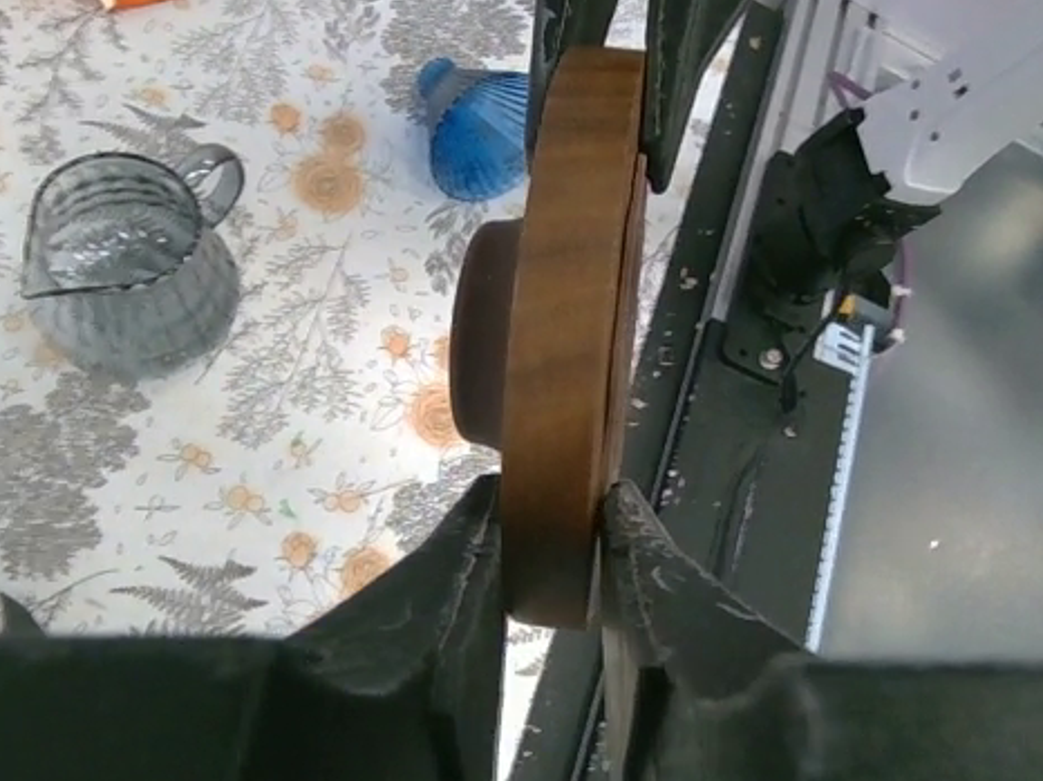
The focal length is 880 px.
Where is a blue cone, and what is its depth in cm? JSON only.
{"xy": [473, 106], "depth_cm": 53.4}
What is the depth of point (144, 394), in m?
0.488
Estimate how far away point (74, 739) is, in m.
0.031
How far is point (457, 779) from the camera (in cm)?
7.6
